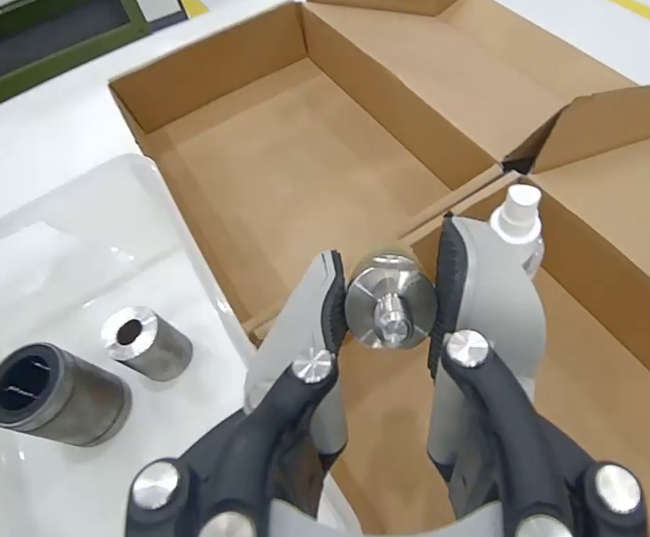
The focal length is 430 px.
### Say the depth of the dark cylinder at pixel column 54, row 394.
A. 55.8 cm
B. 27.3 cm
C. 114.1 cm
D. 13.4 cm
B. 27.3 cm

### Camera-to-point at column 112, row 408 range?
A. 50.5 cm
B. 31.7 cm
B. 31.7 cm

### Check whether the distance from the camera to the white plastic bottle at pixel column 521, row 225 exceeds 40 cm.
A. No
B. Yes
A. No

